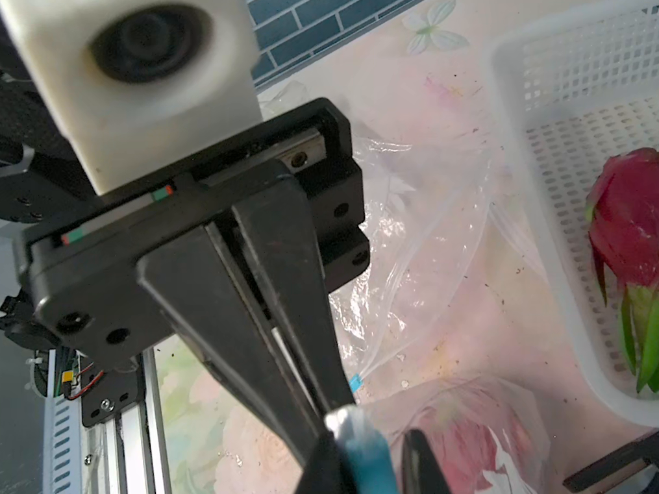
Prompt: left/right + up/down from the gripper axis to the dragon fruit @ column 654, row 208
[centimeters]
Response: 22.5 cm to the right, then 6.8 cm down

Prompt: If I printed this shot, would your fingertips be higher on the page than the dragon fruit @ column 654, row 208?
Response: no

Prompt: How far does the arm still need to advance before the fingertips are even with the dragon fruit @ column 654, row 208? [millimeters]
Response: 239 mm

